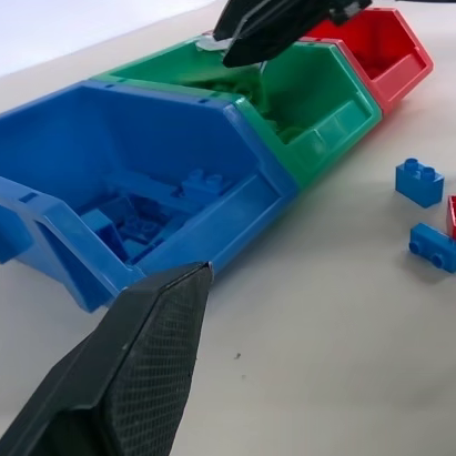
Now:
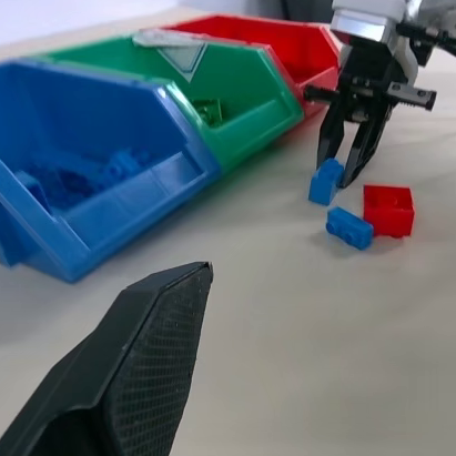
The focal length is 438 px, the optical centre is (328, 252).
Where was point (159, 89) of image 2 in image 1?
[228, 106]
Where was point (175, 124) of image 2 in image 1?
[247, 144]
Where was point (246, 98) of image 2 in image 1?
[317, 99]
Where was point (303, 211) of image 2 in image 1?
[386, 227]
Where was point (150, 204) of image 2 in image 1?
[226, 238]
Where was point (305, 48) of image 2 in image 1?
[377, 35]
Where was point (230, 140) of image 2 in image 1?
[305, 155]
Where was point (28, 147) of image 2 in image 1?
[101, 170]
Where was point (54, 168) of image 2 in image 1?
[128, 191]
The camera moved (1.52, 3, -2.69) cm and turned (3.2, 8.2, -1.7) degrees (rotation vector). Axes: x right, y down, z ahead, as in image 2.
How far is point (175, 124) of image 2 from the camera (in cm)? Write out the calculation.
Same point in image 1: (247, 144)
Lens distortion: small
With the camera's turn undone = (247, 144) rotated by (-3.2, -8.2, 1.7) degrees = (184, 163)
Shift in y = 163 - 124 = 39 px
Pixels from centre = 163 - 252 = -89 px
Depth = (focal length * move down - pixels from centre * move ahead) / shift = (438 * 3 - (-89) * (-2.69)) / 39 = (1314 - 239.41) / 39 = 1074.59 / 39 = 27.6 cm
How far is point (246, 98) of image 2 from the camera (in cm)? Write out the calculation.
Same point in image 1: (317, 99)
Lens distortion: small
With the camera's turn undone = (317, 99) rotated by (-3.2, -8.2, 1.7) degrees = (259, 123)
Shift in y = 123 - 98 = 25 px
Pixels from centre = 123 - 252 = -129 px
Depth = (focal length * move down - pixels from centre * move ahead) / shift = (438 * 3 - (-129) * (-2.69)) / 25 = (1314 - 347.01) / 25 = 966.99 / 25 = 38.7 cm
